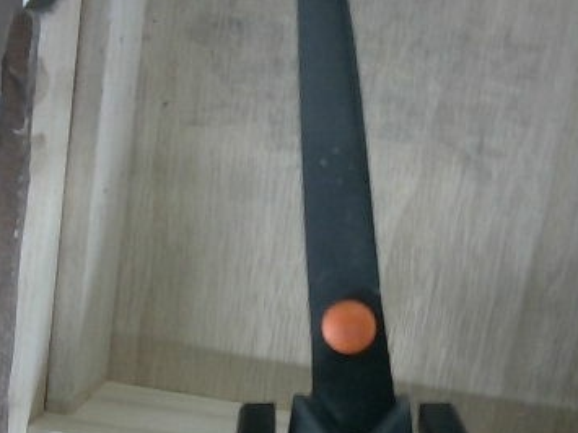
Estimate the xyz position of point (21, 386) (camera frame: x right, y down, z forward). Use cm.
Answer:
(-8.3, 5.3, 23.4)

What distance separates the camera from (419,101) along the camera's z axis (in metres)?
0.265

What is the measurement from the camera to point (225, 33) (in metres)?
0.272

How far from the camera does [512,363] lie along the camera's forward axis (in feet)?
0.888

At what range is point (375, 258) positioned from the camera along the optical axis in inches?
5.55

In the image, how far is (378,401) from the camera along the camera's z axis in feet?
0.454

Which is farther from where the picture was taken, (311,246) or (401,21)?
(401,21)

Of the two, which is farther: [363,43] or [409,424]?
[363,43]

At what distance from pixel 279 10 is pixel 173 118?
0.054 m

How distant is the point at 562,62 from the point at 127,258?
0.555 feet

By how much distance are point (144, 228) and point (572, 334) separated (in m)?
0.160

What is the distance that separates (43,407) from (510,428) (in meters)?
0.165

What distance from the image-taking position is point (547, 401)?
27.2 cm

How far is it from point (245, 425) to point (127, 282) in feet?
0.461

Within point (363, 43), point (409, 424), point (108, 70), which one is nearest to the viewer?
point (409, 424)

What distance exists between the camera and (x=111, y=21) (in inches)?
9.58

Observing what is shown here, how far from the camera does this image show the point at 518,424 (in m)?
0.272

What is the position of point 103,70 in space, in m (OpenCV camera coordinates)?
(-0.059, -0.046, 0.241)

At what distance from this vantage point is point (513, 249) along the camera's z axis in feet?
0.880

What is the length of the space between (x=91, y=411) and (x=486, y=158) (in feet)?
0.538

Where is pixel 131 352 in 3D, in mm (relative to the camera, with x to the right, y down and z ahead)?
(-59, 50, 279)

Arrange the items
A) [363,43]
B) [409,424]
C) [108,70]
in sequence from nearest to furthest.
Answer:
1. [409,424]
2. [108,70]
3. [363,43]

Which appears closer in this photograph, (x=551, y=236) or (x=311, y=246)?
(x=311, y=246)
